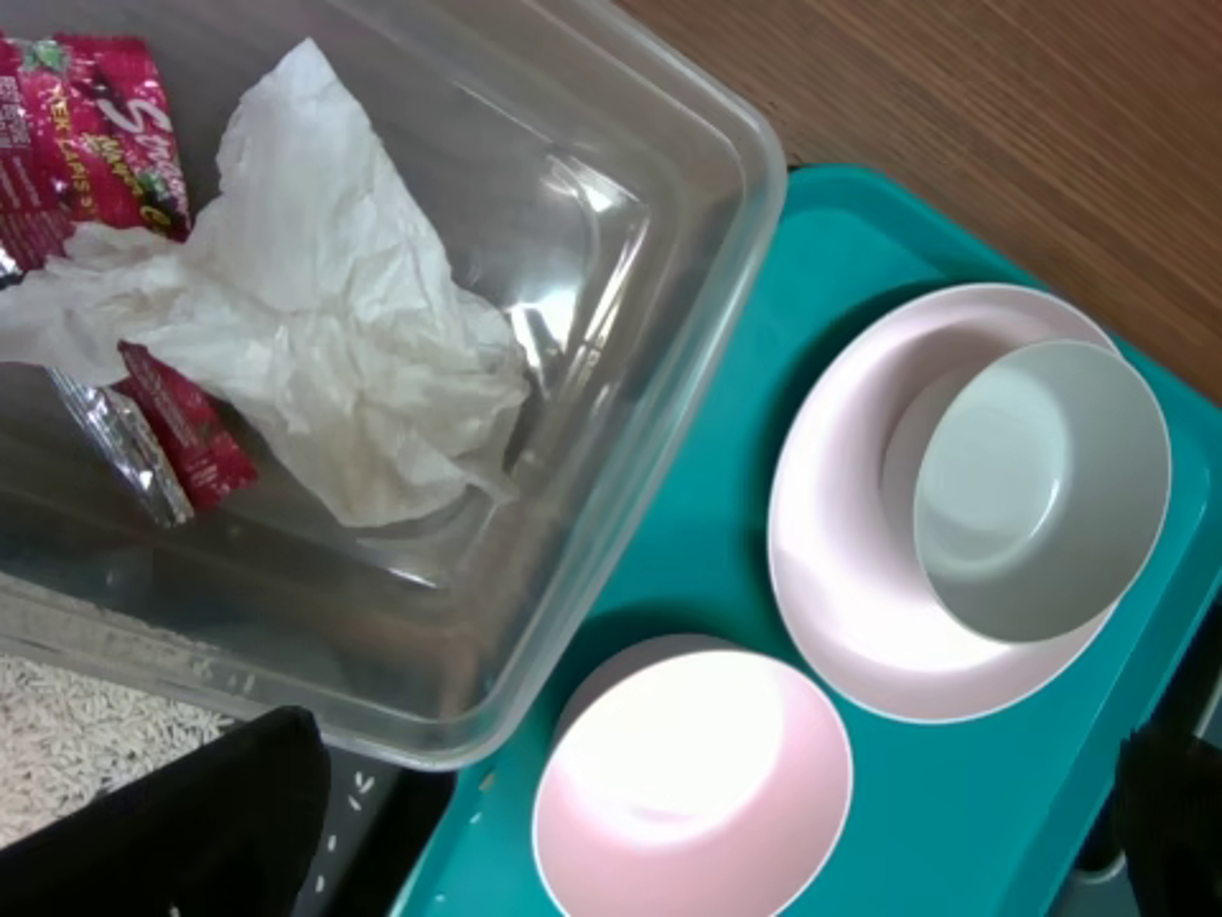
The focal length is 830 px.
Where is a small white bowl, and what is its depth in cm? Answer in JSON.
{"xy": [698, 775], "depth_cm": 33.8}
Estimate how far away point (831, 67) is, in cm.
31.3
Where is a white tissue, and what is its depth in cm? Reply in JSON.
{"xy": [306, 309], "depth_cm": 24.0}
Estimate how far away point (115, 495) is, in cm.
26.0
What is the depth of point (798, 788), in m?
0.327
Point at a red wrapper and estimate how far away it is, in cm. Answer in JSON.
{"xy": [42, 110], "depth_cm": 22.0}
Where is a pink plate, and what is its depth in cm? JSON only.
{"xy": [884, 645], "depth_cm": 35.9}
